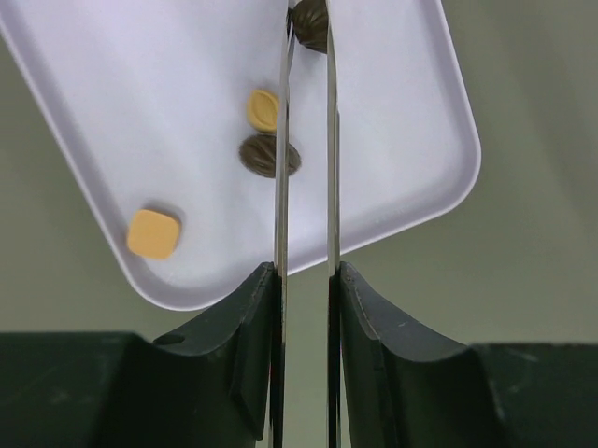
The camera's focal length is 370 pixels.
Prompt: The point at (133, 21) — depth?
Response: 19.6cm

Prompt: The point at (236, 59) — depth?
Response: 20.4cm

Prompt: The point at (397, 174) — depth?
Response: 22.3cm

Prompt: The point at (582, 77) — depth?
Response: 22.2cm

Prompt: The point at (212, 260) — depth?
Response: 22.4cm

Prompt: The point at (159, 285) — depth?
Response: 22.1cm

